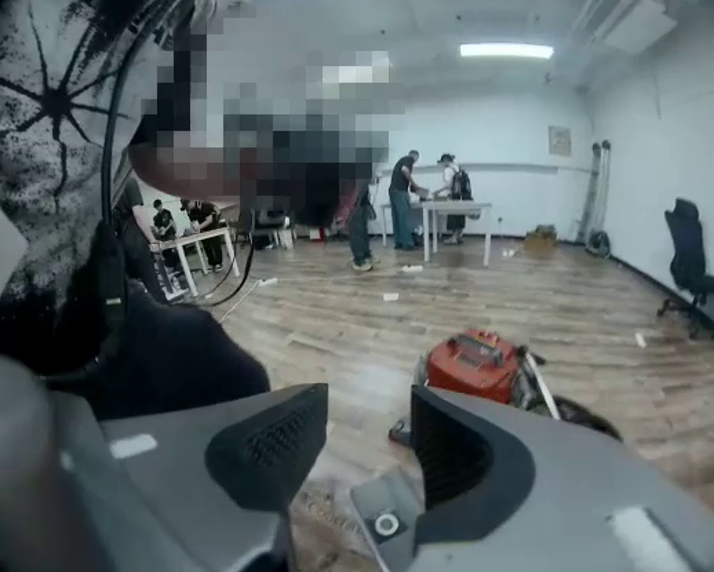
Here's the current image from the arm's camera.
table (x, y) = (459,206)
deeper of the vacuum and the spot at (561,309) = the spot at (561,309)
